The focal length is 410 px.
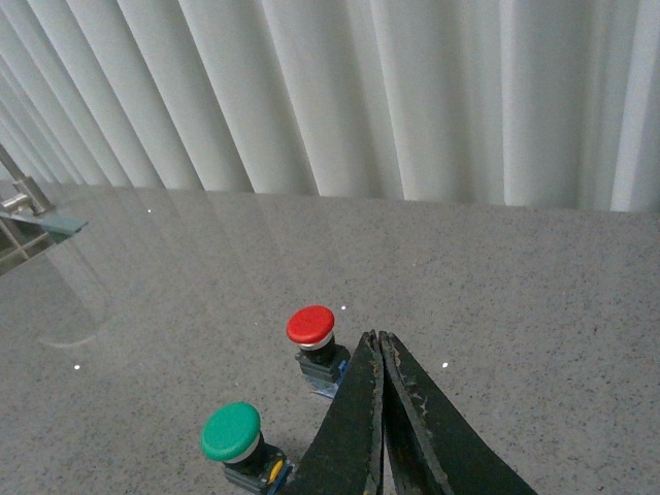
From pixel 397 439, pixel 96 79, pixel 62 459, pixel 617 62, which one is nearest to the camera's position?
pixel 397 439

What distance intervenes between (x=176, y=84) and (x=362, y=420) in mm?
720

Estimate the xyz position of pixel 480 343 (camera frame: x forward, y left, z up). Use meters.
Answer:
(0.342, -0.125, -0.076)

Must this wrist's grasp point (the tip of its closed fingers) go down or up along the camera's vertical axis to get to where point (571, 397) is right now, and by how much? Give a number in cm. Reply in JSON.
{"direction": "down", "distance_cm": 7.9}

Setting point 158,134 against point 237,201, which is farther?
point 158,134

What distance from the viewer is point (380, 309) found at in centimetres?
40.7

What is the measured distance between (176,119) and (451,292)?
56.6cm

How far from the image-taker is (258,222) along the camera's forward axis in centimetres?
63.8

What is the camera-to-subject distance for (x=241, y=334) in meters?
0.43

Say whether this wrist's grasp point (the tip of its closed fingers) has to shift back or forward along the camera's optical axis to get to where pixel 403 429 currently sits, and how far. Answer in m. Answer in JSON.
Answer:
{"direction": "back", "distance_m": 0.025}

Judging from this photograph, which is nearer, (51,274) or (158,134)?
(51,274)

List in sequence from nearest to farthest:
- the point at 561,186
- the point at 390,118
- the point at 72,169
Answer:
1. the point at 561,186
2. the point at 390,118
3. the point at 72,169

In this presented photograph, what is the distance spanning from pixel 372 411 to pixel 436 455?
1.3cm

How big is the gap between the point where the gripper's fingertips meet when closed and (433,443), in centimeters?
3.8

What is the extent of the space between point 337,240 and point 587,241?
27.8 centimetres

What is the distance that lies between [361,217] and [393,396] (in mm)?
494

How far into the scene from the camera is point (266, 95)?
610mm

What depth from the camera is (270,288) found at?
0.49 m

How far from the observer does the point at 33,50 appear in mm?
792

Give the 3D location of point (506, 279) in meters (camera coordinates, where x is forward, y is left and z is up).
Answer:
(0.395, -0.170, -0.027)

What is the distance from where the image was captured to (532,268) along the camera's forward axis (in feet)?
1.31

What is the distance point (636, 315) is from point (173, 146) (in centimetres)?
74.9

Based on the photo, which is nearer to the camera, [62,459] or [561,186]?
[62,459]

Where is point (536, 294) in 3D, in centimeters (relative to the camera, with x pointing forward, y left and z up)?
(37.0, -18.7, -3.8)

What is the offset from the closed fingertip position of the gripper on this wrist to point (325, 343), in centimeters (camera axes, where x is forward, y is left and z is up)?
(20.5, 1.2, -4.6)

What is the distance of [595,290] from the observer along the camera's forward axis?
0.36 meters

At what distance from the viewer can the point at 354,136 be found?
0.59m
